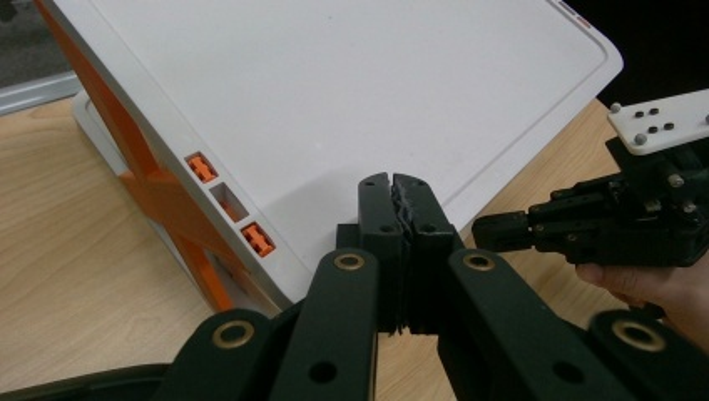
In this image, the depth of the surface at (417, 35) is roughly 6 inches.
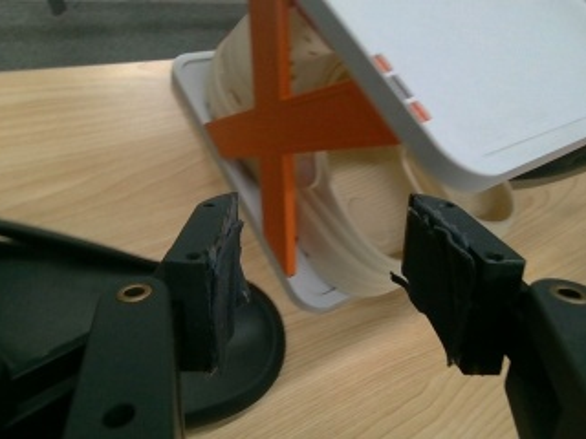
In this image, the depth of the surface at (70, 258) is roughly 9 inches.
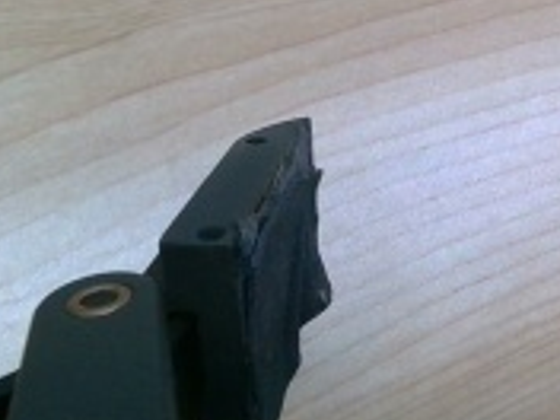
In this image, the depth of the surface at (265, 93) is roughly 6 inches.
